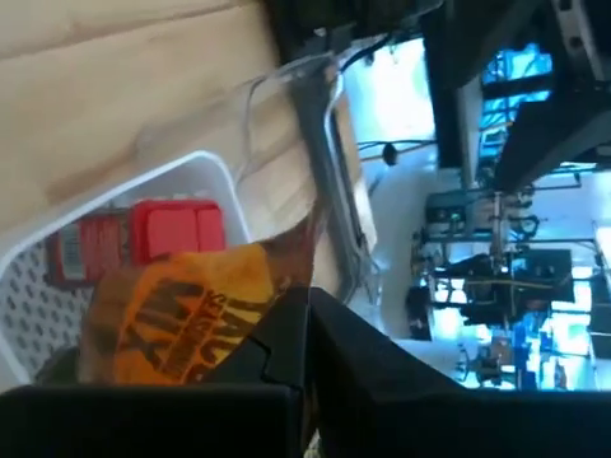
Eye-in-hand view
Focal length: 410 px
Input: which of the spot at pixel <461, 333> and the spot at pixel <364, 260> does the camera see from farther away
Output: spot at pixel <461, 333>
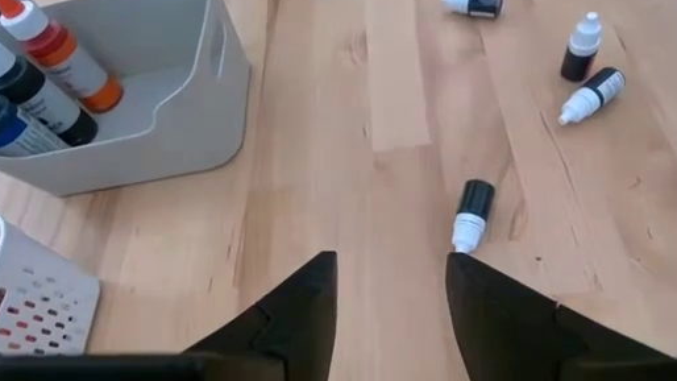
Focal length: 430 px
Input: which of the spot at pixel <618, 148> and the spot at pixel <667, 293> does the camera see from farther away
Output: spot at pixel <618, 148>
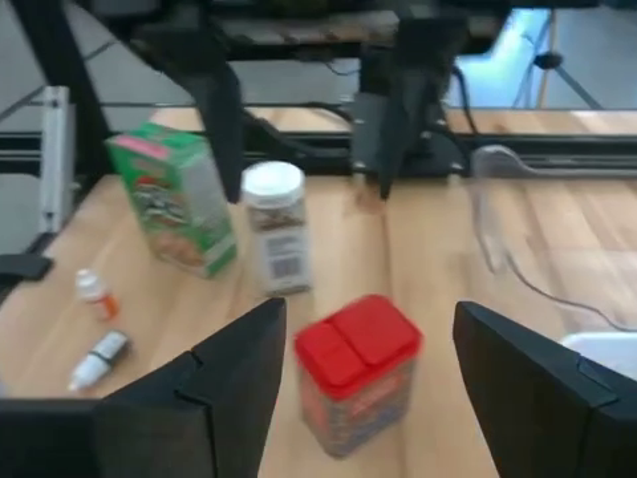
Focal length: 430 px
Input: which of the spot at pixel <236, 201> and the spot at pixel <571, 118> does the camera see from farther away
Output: spot at pixel <571, 118>
